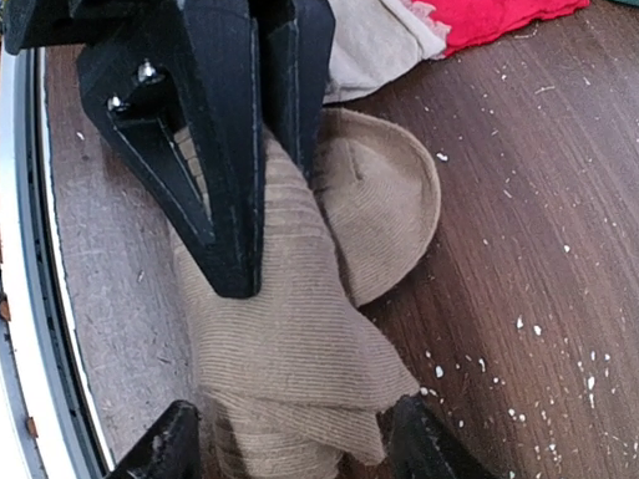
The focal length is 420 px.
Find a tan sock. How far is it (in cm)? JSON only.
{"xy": [375, 179], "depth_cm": 14.0}
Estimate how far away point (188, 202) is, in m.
0.115
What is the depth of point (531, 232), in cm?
16.2
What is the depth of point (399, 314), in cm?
14.2
